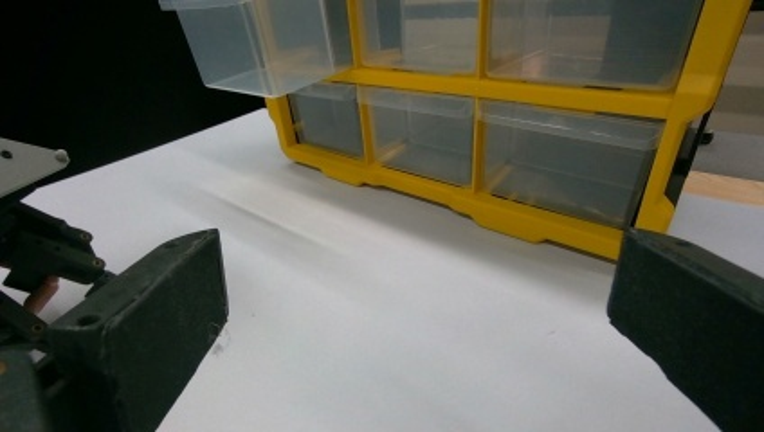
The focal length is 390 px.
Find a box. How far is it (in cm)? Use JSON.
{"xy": [269, 45], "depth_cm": 29.9}
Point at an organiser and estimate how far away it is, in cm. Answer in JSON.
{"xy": [325, 103], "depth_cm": 40.9}
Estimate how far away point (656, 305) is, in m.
0.079
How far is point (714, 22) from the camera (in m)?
0.189
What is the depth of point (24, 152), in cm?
22.4
